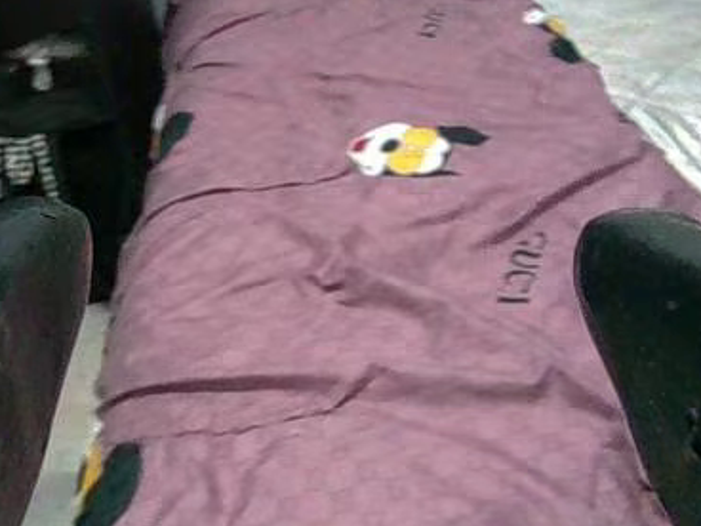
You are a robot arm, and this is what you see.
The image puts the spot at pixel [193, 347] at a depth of 0.579 m.
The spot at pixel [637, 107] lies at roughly 0.829 m from the camera.
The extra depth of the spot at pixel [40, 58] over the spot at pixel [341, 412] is 0.569 m.
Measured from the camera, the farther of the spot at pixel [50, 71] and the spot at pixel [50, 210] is the spot at pixel [50, 71].
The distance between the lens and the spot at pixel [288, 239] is 0.669 m.
